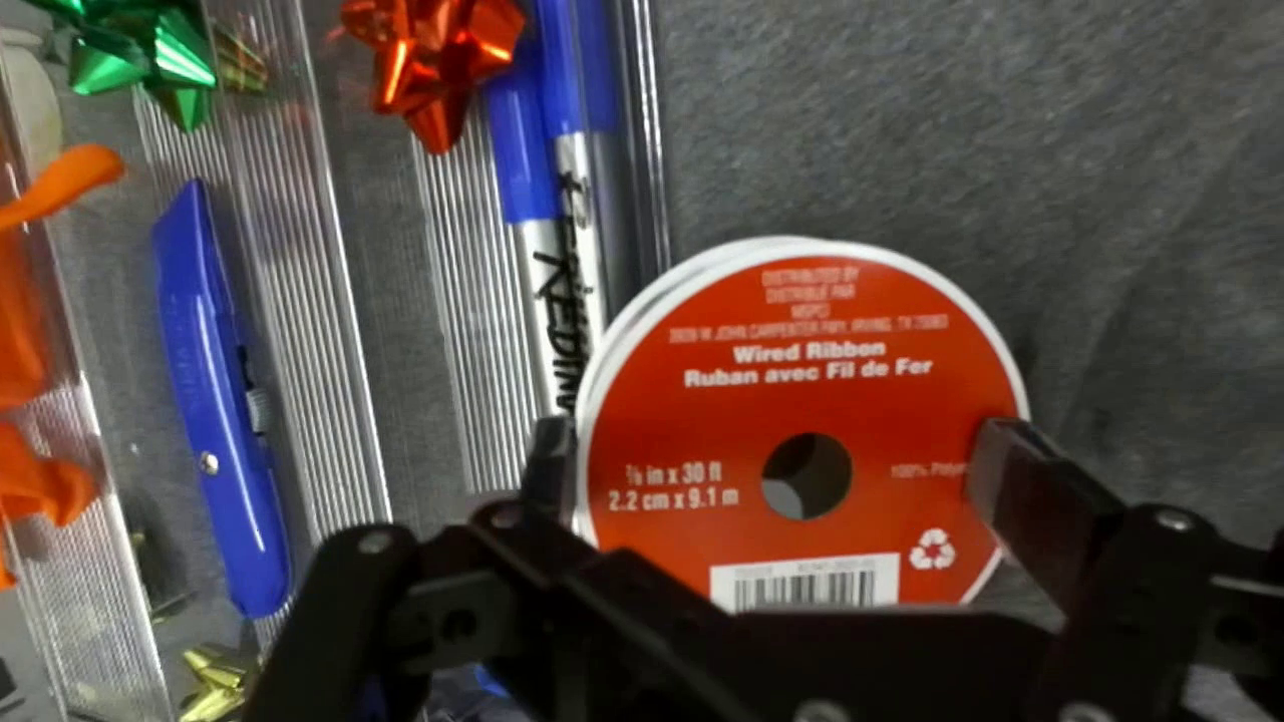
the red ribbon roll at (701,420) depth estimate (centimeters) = 15.4
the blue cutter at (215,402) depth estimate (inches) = 8.7
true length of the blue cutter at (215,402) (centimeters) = 13.3
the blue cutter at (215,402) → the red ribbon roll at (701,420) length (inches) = 6.2
